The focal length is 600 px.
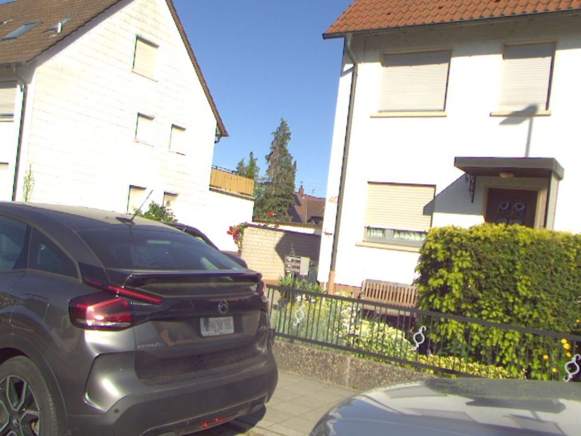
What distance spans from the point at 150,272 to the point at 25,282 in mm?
782

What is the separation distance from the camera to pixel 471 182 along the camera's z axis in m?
11.6

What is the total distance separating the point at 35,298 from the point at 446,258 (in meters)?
4.93

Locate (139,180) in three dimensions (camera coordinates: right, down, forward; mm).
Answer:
(-5899, -1400, 23657)

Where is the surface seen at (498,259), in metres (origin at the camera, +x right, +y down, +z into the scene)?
(2.31, 0.44, 6.51)

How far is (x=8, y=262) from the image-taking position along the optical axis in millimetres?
3978

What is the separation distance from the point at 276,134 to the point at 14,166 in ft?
97.2

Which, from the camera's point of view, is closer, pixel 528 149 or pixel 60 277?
pixel 60 277

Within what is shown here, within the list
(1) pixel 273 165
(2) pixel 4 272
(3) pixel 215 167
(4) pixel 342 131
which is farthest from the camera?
(1) pixel 273 165

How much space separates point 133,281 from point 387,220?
9918 millimetres

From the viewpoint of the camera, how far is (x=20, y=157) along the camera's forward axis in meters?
20.0

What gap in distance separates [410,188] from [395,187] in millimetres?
346

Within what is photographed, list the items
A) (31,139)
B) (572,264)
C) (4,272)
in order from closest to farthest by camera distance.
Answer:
(4,272) < (572,264) < (31,139)

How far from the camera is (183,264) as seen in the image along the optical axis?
13.8 feet

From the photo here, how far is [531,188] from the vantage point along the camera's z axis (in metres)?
11.0

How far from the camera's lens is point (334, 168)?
13410 mm

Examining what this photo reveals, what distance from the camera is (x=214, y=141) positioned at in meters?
27.1

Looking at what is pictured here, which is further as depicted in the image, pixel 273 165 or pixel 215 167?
pixel 273 165

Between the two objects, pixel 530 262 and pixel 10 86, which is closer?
pixel 530 262

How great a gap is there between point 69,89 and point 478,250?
17841mm

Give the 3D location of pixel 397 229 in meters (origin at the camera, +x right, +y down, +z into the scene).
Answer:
(2.27, 0.25, 12.50)

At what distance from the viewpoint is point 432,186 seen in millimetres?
12168

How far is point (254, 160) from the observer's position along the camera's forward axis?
173 feet
